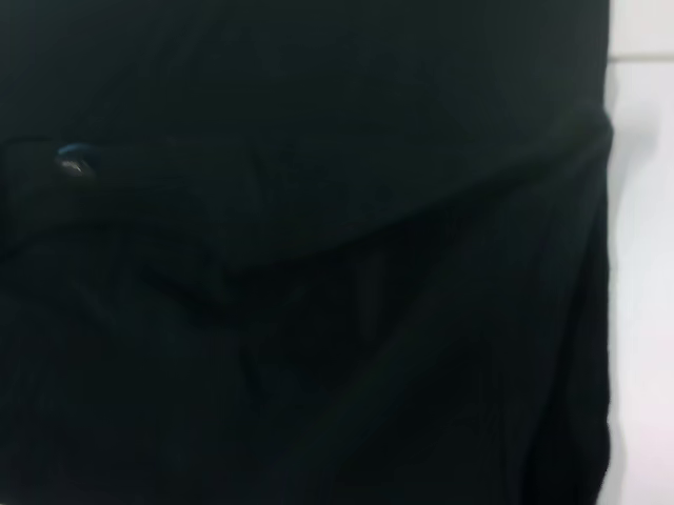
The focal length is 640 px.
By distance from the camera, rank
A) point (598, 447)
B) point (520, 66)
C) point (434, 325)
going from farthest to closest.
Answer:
point (520, 66), point (434, 325), point (598, 447)

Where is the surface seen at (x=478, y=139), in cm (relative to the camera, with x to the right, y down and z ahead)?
(6.2, -5.3, 29.3)

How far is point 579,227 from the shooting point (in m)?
0.259

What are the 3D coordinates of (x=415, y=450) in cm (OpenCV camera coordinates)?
(2.7, 7.2, 23.5)

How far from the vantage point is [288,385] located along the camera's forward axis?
0.263 metres

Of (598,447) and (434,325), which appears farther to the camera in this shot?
(434,325)

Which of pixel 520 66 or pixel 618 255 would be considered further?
pixel 520 66

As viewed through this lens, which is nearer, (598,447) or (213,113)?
(598,447)

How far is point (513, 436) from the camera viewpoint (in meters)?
0.228

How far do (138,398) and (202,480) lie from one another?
0.170 feet

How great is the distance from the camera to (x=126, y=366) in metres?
0.293

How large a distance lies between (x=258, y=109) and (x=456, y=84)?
0.108 meters

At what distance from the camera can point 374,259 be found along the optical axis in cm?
28.2

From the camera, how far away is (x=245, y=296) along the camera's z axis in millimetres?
292

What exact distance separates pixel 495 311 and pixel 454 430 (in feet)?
0.162

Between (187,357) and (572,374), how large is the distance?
0.161 meters

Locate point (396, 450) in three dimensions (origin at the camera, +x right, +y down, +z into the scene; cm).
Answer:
(2.0, 7.3, 23.7)

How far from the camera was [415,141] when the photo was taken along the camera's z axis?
30.5 cm

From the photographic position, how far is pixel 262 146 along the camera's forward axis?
0.335 m

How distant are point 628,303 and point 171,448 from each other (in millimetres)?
190

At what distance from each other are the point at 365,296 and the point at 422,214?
4.5 cm

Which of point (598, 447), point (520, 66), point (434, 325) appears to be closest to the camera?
point (598, 447)

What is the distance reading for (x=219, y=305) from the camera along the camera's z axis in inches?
11.56
